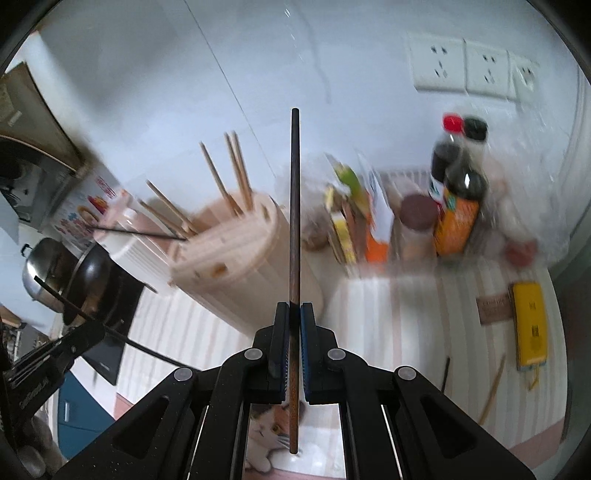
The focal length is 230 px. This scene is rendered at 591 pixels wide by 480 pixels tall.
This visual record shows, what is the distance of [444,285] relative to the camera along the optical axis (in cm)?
32.5

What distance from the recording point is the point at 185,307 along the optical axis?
1.529 feet

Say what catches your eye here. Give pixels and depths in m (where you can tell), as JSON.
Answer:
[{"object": "yellow case", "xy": [530, 325]}, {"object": "holder", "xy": [240, 273], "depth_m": 0.199}, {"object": "long dark brown chopstick", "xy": [294, 207], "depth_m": 0.132}]

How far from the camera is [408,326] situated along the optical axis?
1.027 feet

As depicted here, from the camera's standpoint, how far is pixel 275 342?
8.3 centimetres

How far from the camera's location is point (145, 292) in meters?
0.534

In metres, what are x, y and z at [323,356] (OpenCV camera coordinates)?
(0.010, 0.038, 0.076)

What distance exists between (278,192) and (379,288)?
262mm

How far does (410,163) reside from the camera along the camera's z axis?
0.339m

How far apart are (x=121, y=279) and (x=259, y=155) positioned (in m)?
0.532

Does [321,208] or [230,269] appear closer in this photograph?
[230,269]

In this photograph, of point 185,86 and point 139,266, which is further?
point 139,266

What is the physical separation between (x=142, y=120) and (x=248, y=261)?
1.217 feet

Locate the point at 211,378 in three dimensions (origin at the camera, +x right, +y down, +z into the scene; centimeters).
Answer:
(-3.0, 4.4, 6.7)

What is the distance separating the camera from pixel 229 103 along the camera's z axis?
287 mm

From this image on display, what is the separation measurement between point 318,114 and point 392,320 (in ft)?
1.121

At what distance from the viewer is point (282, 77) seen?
251mm

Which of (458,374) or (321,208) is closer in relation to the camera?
(458,374)
